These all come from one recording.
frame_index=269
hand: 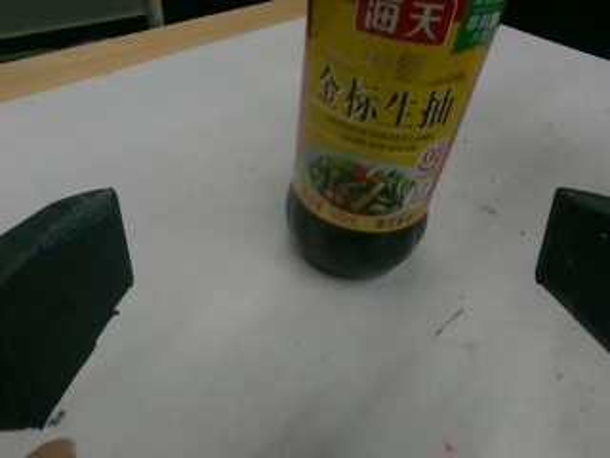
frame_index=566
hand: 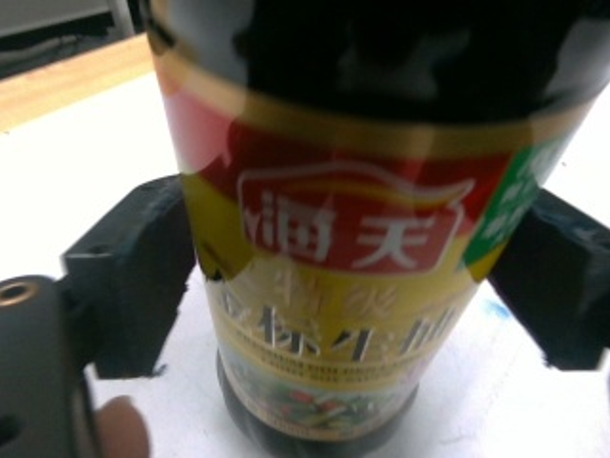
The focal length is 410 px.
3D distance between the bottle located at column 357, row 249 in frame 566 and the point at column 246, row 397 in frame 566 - 2.6 inches
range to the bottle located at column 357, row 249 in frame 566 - 1.8 inches
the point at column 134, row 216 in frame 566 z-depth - 3.1 inches
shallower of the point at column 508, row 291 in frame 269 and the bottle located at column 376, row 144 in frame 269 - The bottle located at column 376, row 144 in frame 269
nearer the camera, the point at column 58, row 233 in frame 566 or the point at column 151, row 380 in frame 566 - The point at column 151, row 380 in frame 566
